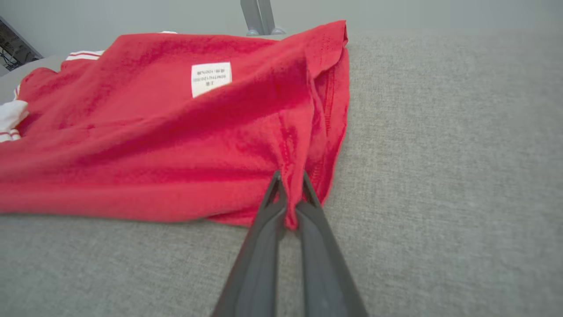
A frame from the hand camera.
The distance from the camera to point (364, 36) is 0.223 m.
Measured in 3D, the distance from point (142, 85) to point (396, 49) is 0.245 m.
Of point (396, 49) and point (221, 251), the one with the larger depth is point (396, 49).
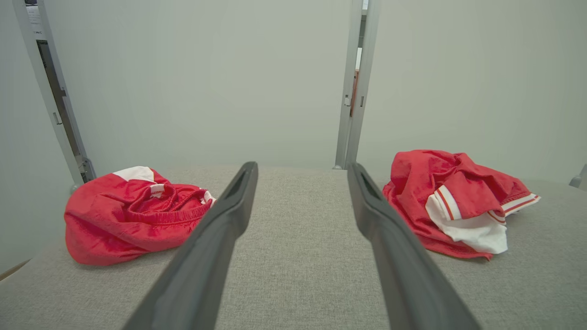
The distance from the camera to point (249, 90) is 0.762 m.
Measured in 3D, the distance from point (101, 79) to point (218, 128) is 0.436 m.
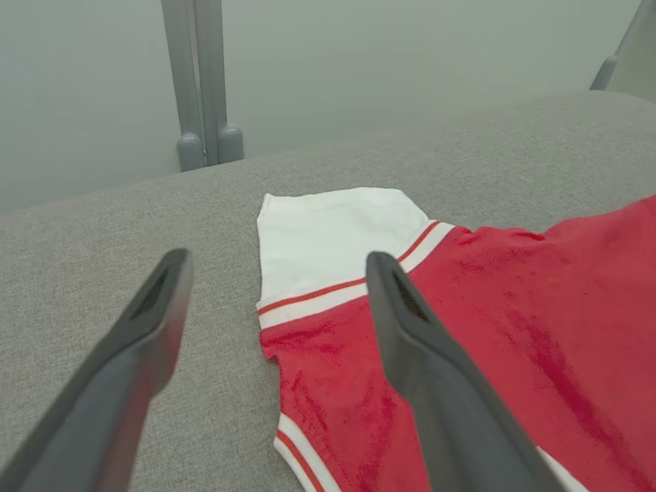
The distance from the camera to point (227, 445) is 0.217 m.
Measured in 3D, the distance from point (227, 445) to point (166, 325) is 0.162 m.
